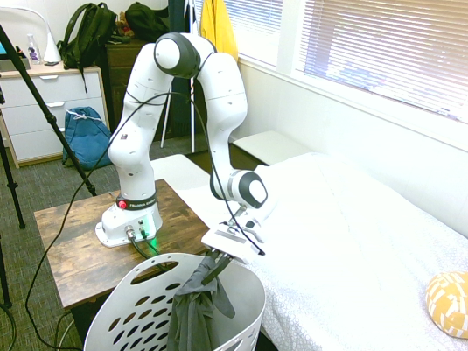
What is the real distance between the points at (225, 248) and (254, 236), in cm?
8.9
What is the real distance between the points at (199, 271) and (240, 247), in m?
0.136
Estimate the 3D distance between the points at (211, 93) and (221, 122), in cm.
8.1
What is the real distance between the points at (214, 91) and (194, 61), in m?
0.086
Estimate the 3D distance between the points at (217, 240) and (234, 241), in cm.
7.0
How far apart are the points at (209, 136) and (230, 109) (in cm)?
13.9
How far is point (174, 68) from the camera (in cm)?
86.0
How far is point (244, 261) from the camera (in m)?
0.904
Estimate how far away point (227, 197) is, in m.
1.000
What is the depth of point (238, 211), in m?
1.002
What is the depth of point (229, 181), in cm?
97.2
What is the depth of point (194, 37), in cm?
88.5
